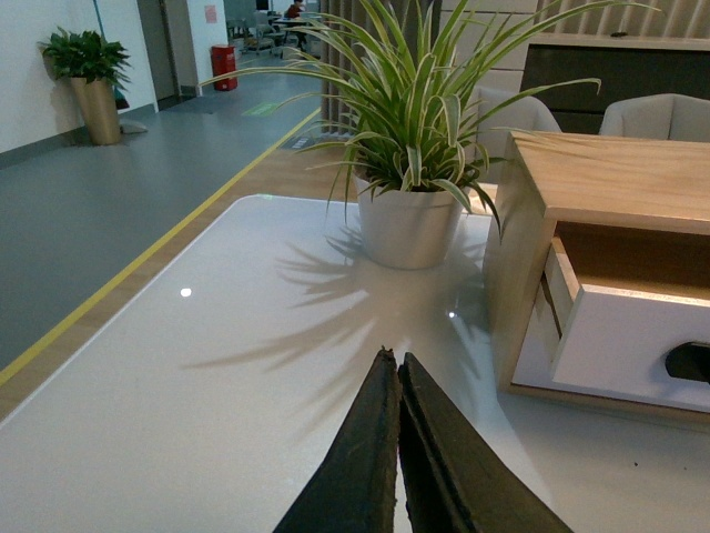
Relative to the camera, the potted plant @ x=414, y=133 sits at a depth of 560 millimeters.
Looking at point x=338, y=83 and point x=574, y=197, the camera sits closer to point x=574, y=197.
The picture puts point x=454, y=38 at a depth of 545 millimeters.
